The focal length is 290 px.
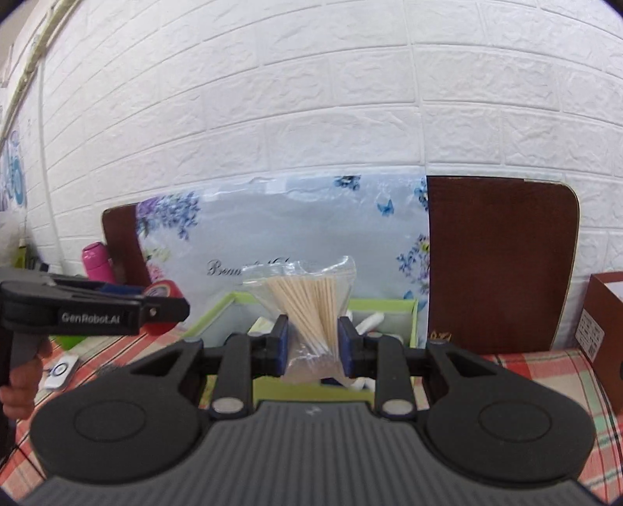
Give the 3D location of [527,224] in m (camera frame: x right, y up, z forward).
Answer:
(0.258, 0.033, 0.277)

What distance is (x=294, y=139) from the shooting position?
358 mm

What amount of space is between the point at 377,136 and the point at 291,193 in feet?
0.422

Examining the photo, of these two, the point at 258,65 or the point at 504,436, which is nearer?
the point at 504,436

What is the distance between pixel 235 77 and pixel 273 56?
0.065m

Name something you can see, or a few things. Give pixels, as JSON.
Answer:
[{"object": "brown carton", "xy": [604, 323]}]

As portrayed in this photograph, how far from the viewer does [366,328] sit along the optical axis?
0.371 meters

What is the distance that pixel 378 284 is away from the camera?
36.1 cm

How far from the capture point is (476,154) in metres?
0.293

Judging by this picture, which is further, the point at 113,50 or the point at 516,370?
the point at 113,50

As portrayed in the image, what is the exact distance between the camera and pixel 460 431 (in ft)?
0.144

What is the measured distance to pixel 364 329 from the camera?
37.2 centimetres

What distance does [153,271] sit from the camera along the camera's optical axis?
1.612 feet

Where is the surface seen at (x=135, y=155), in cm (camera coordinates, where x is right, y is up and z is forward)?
(-33.4, 18.2, 45.2)

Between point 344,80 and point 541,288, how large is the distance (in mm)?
368

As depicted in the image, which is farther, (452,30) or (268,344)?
(452,30)

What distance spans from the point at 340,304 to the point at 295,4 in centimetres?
39.0

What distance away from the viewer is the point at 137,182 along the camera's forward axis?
0.471 m
